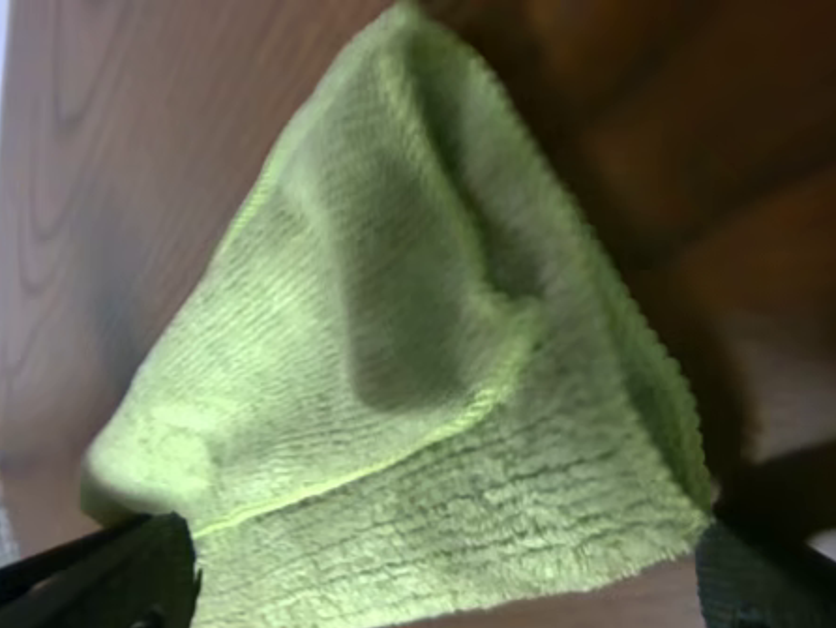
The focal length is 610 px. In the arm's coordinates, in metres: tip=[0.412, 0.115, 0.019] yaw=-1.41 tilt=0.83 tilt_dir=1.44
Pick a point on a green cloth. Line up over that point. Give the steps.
Green cloth: pixel (405, 420)
Going straight down, the gripper lands at: (510, 516)
Gap right in the image ≈ -0.024 m
Gap up in the image ≈ 0.012 m
Image right, in the arm's axes = (cos(yaw), sin(yaw)) = (cos(-1.41), sin(-1.41)) = (0.160, -0.987)
Image up, in the arm's axes = (-sin(yaw), cos(yaw)) = (0.987, 0.160)
Move = gap right × image right + gap up × image up = -0.024 × (0.160, -0.987) + 0.012 × (0.987, 0.160) = (0.008, 0.026) m
Goal = tip + move = (0.412, 0.115) + (0.008, 0.026) = (0.420, 0.141) m
Distance to move = √(0.008² + 0.026²) = 0.027 m
Lined up already (within 0.02 m)? 0.027 ≥ 0.02, so no
